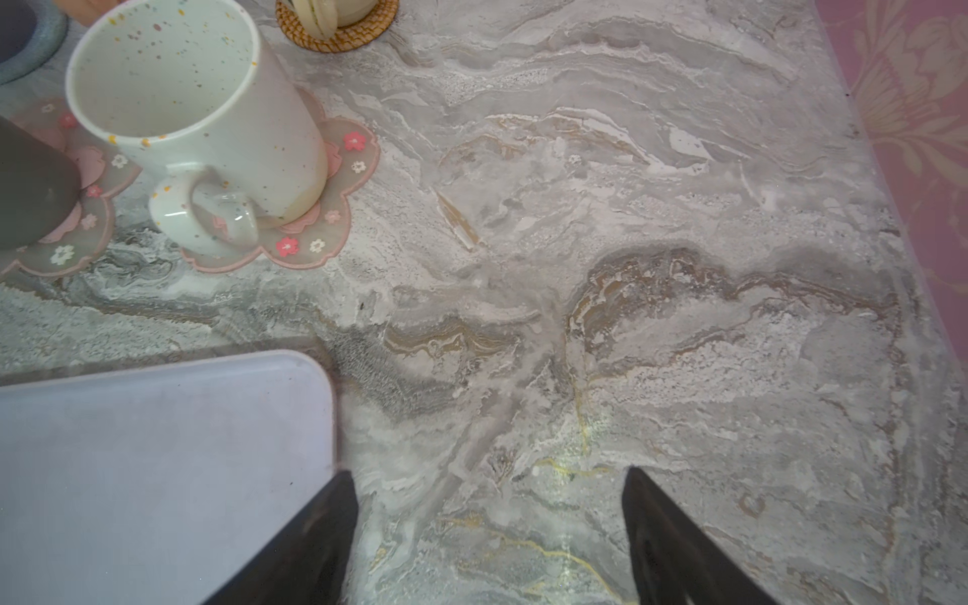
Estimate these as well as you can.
[request] how far is the white speckled cup seen at (188, 105) away from the gripper tips
(Unit: inches)
[reply] 10.8 inches
[request] How far to the left or right of where the gripper is pointing is the pink flower coaster seen at (314, 230)? (Unit: inches)
[reply] Left 4.8 inches
[request] In the gripper frame, how far must I translate up or down so I'm aligned with the pink flower coaster seen at (314, 230)? (Unit: inches)
[reply] Up 0.6 inches
[request] How far ahead of your fingertips is the pink flower coaster seen at (314, 230), counting only the way the gripper faces? (Unit: inches)
[reply] 7.0 inches
